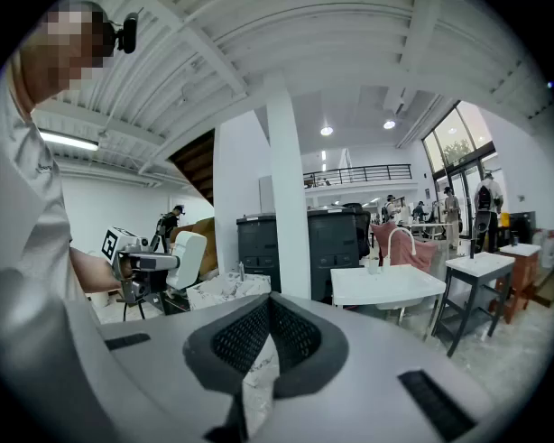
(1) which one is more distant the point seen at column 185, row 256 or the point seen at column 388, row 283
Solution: point seen at column 388, row 283
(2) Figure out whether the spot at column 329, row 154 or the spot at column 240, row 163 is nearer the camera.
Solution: spot at column 240, row 163
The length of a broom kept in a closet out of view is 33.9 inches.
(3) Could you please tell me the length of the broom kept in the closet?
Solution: The broom is 33.9 inches long.
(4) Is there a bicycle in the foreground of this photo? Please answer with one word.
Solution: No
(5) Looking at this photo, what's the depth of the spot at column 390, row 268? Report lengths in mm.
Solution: 845
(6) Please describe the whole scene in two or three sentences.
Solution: The photo shows a large white room with an exposed ceiling, a central pillar and an upper level with a railing. A person wearing a head-mounted device stands close by on the left, next to a white and grey handheld device. Dark containers, small tables and a pink cloth are further back, with more people near tall windows on the right.
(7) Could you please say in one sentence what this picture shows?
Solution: A wide-angle view from a gripper shows a bright white indoor workspace with tables, dark storage containers and several people.
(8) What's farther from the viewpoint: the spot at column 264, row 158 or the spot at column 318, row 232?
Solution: spot at column 264, row 158
